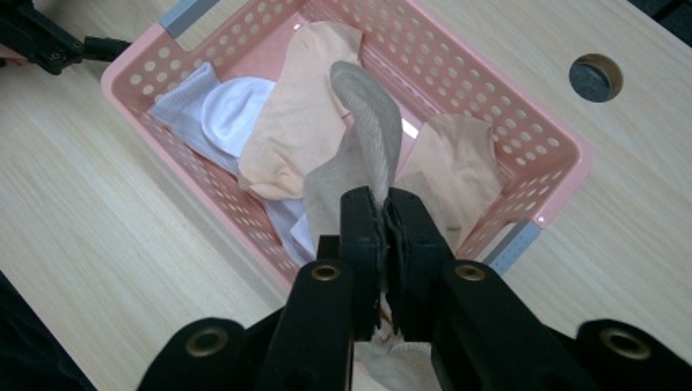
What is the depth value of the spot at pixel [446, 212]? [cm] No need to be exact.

Somewhere near 30 cm.

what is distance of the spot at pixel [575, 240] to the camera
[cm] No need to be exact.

The spot at pixel [575, 240] sits about 31 cm away.

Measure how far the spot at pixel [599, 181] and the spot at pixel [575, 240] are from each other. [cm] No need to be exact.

approx 6 cm

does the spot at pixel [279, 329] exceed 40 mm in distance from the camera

yes

